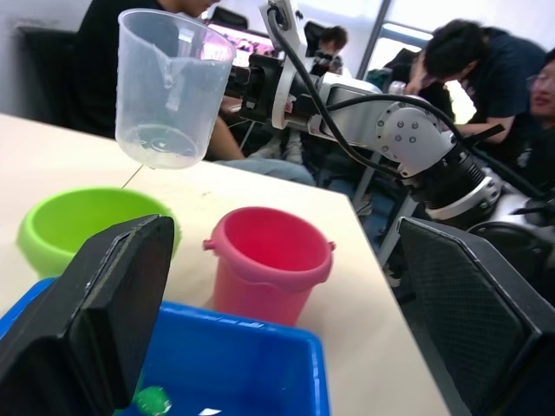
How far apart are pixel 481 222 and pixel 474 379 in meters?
0.28

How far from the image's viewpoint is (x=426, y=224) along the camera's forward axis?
0.09 m

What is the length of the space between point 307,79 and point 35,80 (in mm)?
896

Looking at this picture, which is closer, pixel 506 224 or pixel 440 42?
pixel 506 224

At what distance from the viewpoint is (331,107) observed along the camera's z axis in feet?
0.94

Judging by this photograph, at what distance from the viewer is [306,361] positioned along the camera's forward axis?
216 millimetres

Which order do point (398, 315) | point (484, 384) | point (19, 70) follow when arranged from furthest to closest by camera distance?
1. point (19, 70)
2. point (398, 315)
3. point (484, 384)

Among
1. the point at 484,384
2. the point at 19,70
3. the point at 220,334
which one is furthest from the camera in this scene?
the point at 19,70

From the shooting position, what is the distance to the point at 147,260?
0.08 m

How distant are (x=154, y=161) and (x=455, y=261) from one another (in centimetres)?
25.7

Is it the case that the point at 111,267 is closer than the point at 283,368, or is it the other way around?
the point at 111,267

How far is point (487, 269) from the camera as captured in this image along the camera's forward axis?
0.07 meters

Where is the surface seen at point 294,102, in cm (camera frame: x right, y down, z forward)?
(1.4, -9.5, 29.2)

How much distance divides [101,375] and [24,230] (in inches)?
9.26

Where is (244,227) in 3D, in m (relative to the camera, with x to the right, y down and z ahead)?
(-0.033, 0.015, 0.338)

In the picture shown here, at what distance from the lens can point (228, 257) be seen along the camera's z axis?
280 millimetres

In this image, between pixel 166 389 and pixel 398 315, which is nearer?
pixel 166 389

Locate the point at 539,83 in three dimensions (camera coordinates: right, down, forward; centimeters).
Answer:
(73.3, -36.4, 93.5)

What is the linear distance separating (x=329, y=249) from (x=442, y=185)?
11.5cm

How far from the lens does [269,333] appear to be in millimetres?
226

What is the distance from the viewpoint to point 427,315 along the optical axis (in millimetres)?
82

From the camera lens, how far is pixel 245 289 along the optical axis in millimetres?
280
